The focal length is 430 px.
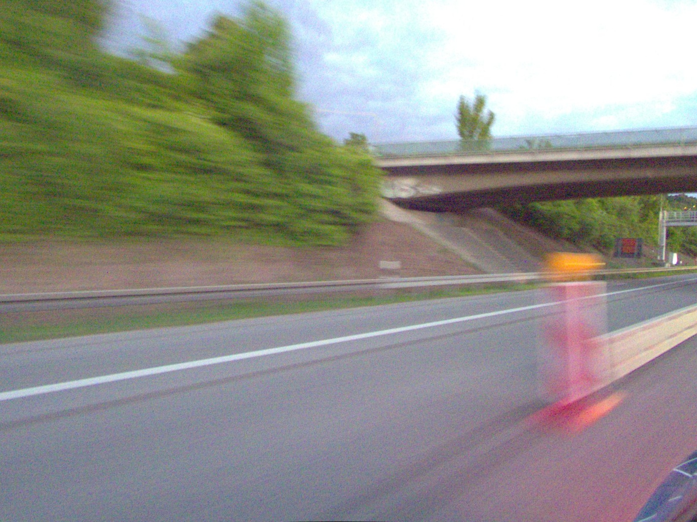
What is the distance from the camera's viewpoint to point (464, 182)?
28.9 meters

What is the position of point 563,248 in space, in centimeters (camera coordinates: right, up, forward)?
(2046, 118, 4154)

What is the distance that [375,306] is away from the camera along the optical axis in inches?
507

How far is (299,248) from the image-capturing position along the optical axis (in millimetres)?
18284

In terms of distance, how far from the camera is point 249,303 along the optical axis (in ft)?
43.4

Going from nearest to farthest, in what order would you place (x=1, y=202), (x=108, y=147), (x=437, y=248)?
1. (x=1, y=202)
2. (x=108, y=147)
3. (x=437, y=248)

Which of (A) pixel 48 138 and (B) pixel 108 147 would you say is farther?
(B) pixel 108 147

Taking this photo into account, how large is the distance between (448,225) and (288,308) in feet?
69.8

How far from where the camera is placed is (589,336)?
840 centimetres

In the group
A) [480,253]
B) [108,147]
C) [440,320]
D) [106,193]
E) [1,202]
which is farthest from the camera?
[480,253]

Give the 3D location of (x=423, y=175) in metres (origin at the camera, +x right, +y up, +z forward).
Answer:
(5.11, 5.63, 29.66)

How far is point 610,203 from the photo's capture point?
67.5 meters

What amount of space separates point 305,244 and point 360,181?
3.94m

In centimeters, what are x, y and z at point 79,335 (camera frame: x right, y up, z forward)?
(-488, -130, 774)

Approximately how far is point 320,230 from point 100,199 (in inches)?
324

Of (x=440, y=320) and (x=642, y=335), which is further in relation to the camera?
(x=440, y=320)

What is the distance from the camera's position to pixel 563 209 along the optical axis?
43.2m

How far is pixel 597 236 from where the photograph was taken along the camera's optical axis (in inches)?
2035

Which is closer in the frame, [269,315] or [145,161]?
[269,315]

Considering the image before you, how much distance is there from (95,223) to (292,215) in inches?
337

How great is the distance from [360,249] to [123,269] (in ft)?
36.7

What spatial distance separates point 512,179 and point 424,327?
2178cm

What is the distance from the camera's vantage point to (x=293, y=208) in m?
17.5
